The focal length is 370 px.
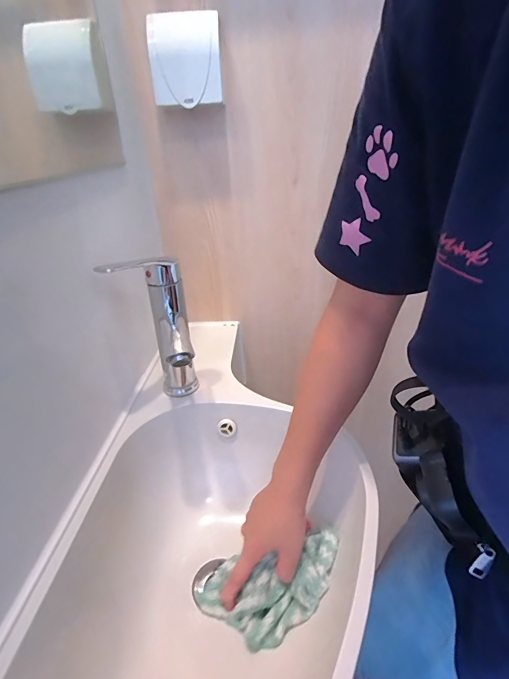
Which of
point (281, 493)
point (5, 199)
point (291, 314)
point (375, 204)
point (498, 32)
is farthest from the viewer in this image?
point (291, 314)

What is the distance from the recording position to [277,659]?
35.3 centimetres

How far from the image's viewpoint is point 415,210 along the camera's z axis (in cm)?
23.6

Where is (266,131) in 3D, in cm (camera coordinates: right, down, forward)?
(1.9, -32.5, 57.3)

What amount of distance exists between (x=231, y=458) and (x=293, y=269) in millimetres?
346

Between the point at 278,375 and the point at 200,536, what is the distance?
1.212ft

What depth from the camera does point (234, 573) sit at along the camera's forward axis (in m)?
0.400

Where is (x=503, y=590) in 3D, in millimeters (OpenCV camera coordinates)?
(189, 190, 278)

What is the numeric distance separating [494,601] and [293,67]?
0.661 m

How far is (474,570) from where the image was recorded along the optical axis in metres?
0.300

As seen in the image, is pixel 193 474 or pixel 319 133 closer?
pixel 193 474

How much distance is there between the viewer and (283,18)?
505 millimetres

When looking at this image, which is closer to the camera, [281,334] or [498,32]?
[498,32]

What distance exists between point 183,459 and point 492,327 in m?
0.416

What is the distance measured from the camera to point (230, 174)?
603mm

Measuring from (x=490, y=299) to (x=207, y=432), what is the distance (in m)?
0.403

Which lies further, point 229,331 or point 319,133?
point 229,331

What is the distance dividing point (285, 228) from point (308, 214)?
0.044 meters

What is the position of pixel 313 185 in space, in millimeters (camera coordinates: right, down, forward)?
(96, -252, 600)

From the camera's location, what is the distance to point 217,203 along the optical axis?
623 millimetres

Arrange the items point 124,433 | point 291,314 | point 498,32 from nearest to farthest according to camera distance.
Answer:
point 498,32
point 124,433
point 291,314

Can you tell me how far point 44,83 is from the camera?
0.507 meters

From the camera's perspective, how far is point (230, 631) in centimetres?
38.4
